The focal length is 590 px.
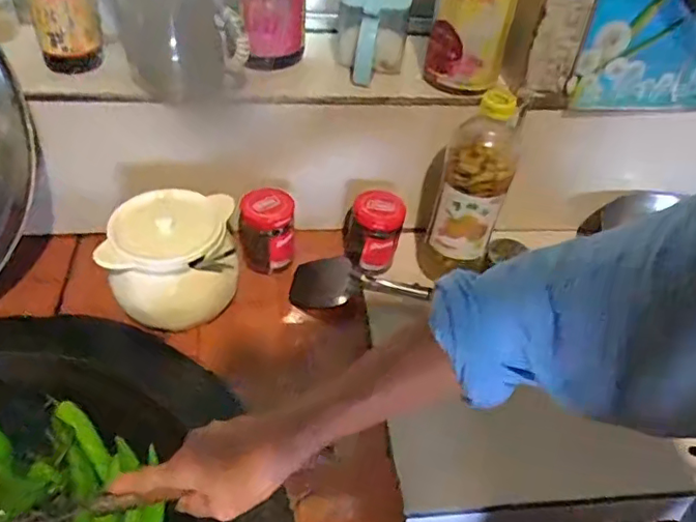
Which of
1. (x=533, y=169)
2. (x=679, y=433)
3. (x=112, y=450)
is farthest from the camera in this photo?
(x=533, y=169)

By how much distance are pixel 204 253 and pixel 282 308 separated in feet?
0.551

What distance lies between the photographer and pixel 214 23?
639mm

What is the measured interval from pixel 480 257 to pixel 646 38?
334 mm

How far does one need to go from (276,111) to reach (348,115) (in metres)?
0.092

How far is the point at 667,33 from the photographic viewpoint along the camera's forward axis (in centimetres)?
72.5

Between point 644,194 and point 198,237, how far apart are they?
2.142ft

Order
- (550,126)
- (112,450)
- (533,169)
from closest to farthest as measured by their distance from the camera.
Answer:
(112,450)
(550,126)
(533,169)

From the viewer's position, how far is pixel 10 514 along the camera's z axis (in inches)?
22.32

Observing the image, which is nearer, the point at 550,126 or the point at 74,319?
the point at 74,319

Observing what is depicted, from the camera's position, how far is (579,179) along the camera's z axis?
2.918 ft

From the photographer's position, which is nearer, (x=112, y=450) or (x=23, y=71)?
(x=112, y=450)

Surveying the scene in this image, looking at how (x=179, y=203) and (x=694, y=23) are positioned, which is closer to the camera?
(x=179, y=203)

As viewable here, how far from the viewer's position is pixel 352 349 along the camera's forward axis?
2.515 feet

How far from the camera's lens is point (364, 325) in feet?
2.499

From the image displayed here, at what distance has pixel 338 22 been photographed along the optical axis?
72.0 centimetres

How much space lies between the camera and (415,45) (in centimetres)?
70.2

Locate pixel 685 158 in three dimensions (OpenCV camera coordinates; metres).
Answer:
(0.497, -0.150, 0.878)

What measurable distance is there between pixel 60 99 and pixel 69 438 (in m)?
0.371

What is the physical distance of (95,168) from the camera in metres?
0.716

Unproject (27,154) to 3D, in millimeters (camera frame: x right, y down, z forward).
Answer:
(-358, -118, 654)

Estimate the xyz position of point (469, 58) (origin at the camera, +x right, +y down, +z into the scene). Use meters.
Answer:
(0.142, -0.236, 0.691)

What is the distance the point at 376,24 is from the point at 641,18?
0.351 m
